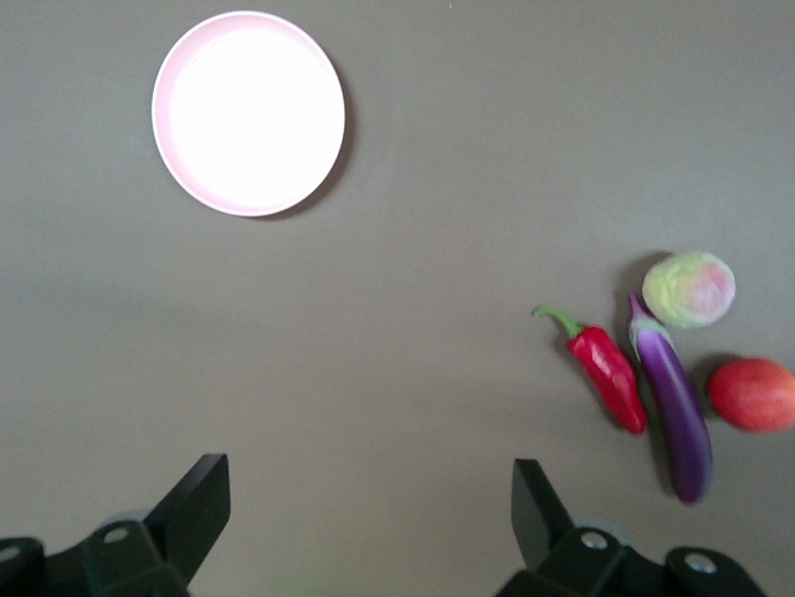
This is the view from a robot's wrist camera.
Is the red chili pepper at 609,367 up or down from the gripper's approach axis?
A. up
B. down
B.
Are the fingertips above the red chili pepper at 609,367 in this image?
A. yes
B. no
B.
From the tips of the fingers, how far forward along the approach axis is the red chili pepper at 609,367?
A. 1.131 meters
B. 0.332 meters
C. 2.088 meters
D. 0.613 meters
B.
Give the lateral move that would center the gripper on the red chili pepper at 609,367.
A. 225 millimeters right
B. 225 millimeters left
A.
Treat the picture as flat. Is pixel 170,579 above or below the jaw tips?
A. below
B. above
A.
